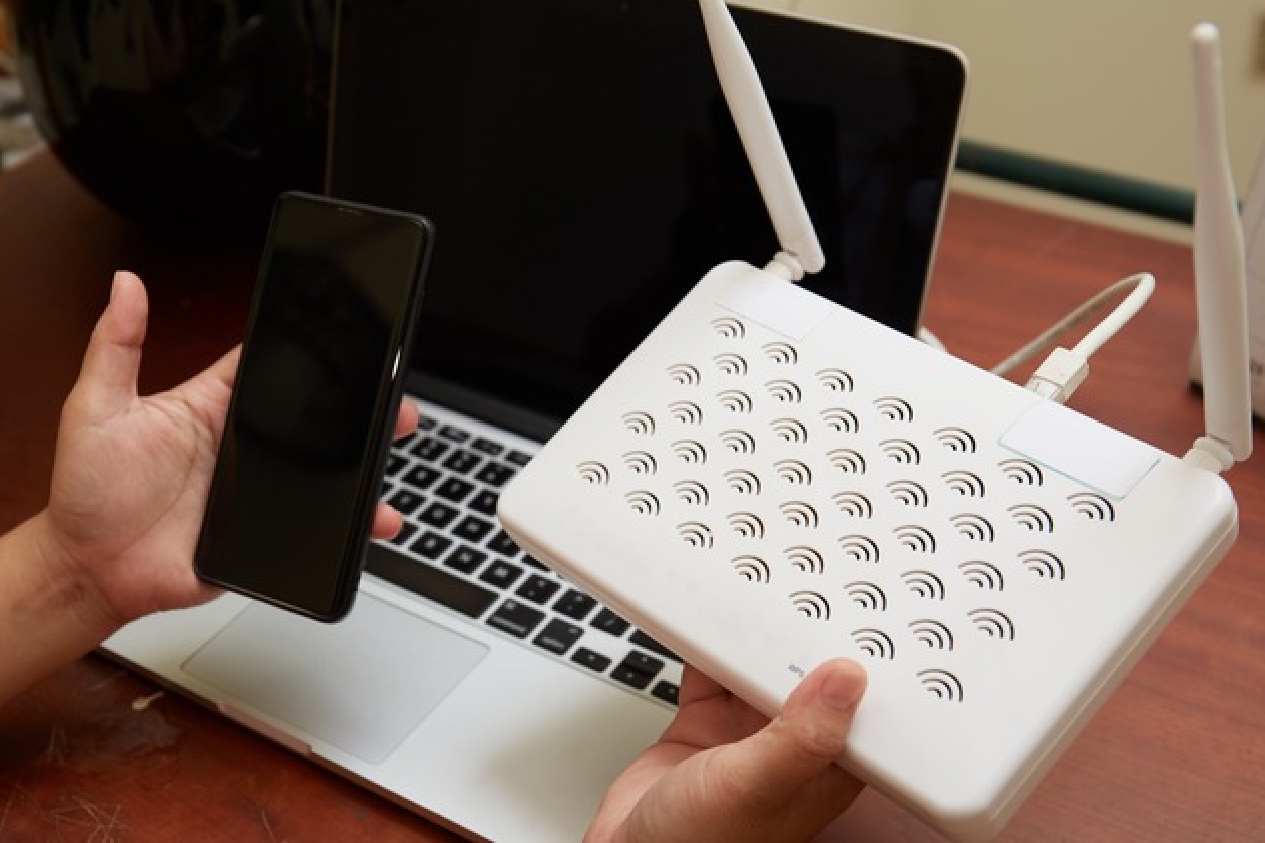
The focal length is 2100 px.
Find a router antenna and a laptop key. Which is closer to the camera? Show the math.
Router antenna: pixel (1217, 273), depth: about 74.9 cm
Laptop key: pixel (429, 581), depth: about 97.5 cm
Depths: 74.9 < 97.5
Closer to the camera: router antenna
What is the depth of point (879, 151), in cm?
94.6
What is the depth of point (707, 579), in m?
0.789
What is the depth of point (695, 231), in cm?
101.2
